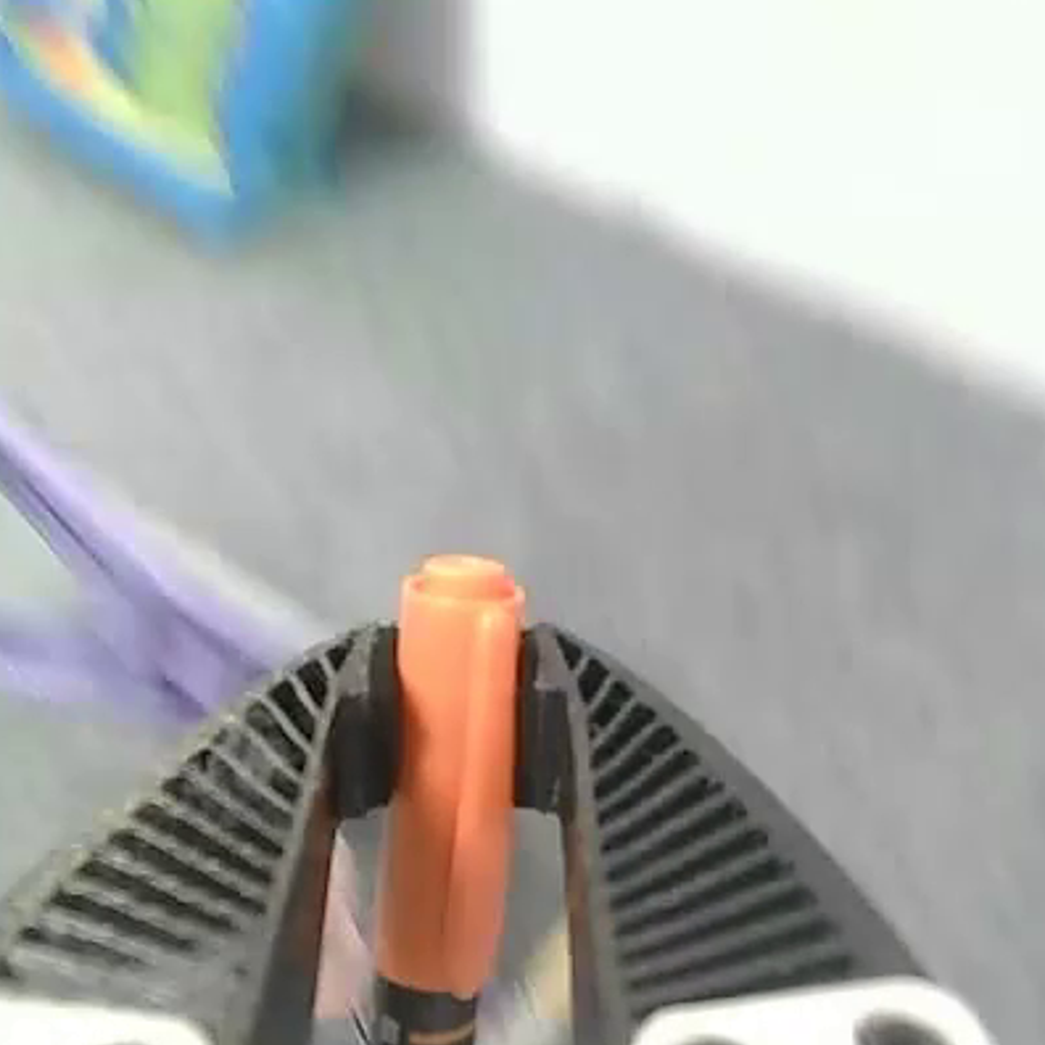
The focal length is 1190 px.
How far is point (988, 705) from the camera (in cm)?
38.5
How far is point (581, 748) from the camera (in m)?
0.108
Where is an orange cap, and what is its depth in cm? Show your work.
Position in the image: (452, 745)
Edges: (400, 772), (513, 780)
Size in pixels = √((513 − 400)² + (780 − 772)²) = 113 px
Actual size ≈ 1.2 cm
Distance = focal length × actual size / size in pixels = 1190 × 1.2 / 113 = 12.6 cm
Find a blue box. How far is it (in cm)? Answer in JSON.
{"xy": [172, 6], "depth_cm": 55.0}
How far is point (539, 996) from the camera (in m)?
0.311
